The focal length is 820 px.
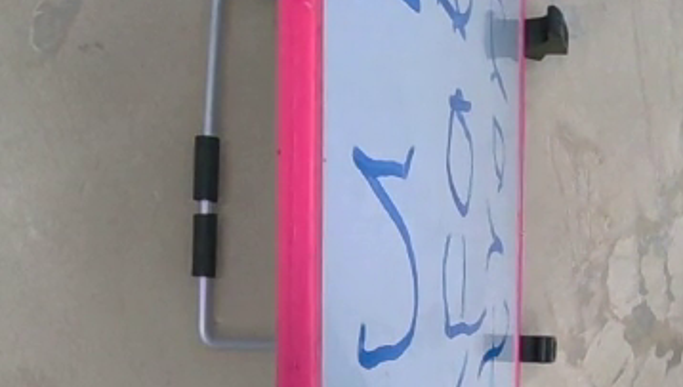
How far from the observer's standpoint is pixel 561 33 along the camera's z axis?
40.3cm

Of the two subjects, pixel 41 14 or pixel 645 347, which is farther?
pixel 645 347

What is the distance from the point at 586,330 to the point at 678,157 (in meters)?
0.115

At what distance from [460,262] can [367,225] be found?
99 mm

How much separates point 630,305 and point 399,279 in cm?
30.5

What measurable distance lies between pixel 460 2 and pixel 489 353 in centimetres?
12.5

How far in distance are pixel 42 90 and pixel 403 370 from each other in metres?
0.212

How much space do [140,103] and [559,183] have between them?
213 mm

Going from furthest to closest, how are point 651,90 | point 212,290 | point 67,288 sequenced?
point 651,90 → point 212,290 → point 67,288

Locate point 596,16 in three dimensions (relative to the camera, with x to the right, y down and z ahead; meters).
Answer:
(0.134, -0.091, 0.441)

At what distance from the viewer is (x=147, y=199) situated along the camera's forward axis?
337 millimetres

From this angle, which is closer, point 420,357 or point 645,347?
point 420,357

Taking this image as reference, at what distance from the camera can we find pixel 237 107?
356mm

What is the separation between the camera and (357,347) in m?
0.144

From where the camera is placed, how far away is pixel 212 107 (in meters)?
0.351

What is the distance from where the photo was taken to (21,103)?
1.053 ft

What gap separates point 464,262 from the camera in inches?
9.78

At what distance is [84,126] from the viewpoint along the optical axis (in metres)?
0.330

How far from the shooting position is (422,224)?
19.6cm

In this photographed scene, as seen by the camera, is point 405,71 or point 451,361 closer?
point 405,71

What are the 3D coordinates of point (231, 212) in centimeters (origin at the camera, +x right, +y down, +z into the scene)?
(-4.6, 0.9, 35.1)

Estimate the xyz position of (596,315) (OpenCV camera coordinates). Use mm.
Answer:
(136, 65, 428)

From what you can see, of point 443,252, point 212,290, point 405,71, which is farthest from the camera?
point 212,290
